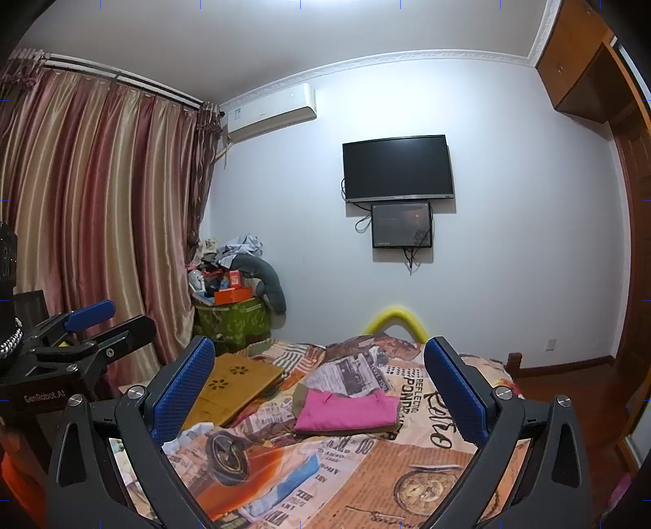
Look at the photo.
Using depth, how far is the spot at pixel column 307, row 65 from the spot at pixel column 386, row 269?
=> 181 cm
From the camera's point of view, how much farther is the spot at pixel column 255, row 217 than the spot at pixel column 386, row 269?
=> 38 cm
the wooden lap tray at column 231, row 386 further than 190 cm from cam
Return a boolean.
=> False
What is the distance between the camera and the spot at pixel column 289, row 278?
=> 197 cm
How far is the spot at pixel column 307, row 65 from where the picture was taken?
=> 161 cm
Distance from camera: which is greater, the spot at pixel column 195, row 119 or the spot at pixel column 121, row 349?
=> The spot at pixel column 195, row 119
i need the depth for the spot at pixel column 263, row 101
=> 176 cm
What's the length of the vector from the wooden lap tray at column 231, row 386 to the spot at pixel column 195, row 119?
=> 236 cm
